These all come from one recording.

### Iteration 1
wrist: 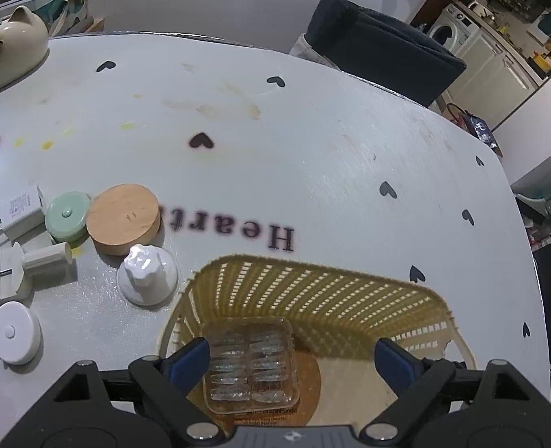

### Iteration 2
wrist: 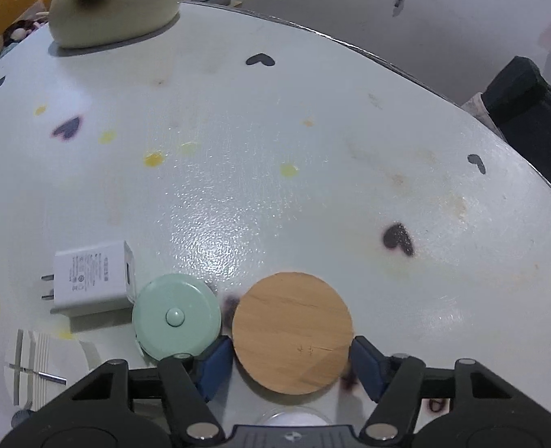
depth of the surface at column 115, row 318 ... 15.5 cm
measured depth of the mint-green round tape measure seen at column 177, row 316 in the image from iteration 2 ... 14.9 cm
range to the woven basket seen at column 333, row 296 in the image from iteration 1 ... 20.5 cm
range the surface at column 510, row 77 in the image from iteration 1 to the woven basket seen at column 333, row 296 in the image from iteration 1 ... 217.6 cm
